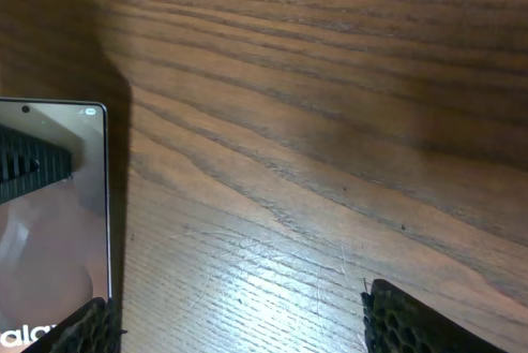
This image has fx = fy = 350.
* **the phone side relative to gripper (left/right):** Left.
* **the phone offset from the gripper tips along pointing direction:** 0.086 meters.
